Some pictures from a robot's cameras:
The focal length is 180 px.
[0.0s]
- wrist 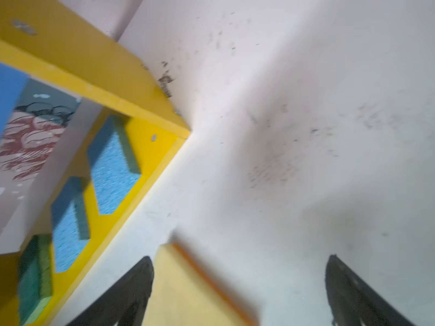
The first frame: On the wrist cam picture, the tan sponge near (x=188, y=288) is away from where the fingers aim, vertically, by 3.2 in down.
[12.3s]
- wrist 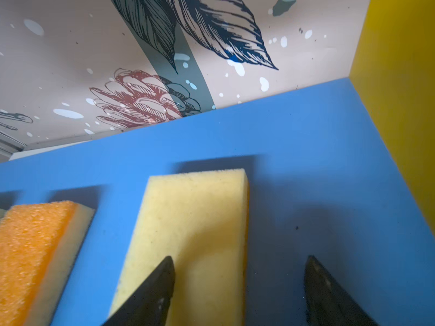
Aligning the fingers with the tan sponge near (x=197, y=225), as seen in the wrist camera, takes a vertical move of 0.3 in up.
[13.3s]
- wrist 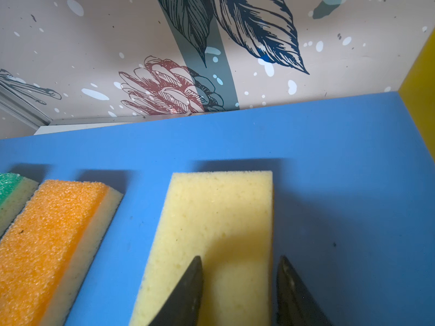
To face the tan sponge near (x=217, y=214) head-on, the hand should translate 0.5 in left and 0.6 in up.
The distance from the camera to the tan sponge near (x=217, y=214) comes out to 4.1 in.
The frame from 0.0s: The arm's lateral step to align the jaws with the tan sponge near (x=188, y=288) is 1.7 in left.
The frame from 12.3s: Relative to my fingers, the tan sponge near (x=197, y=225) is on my left.
